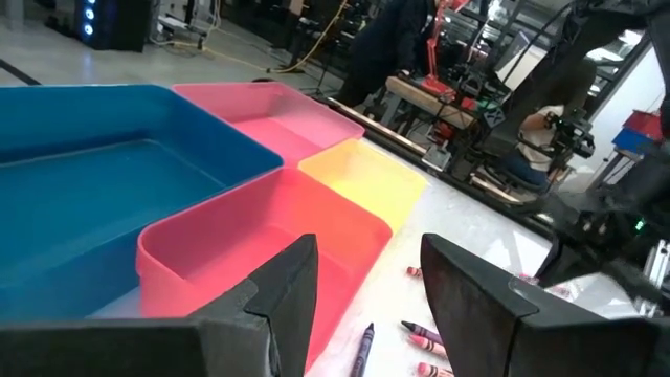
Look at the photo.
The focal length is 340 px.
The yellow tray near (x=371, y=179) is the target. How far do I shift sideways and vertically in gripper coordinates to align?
right by 1.6 inches; down by 4.3 inches

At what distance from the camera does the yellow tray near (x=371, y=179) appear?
21.3 inches

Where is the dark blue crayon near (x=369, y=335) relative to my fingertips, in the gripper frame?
right by 0.6 inches; down by 6.3 inches; forward by 5.3 inches

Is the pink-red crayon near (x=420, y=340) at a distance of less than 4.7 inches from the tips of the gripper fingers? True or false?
false

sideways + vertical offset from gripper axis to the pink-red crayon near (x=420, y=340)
right by 2.5 inches; down by 6.9 inches

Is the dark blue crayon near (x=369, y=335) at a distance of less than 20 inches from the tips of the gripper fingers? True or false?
true

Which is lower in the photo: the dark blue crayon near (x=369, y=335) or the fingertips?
the dark blue crayon near (x=369, y=335)

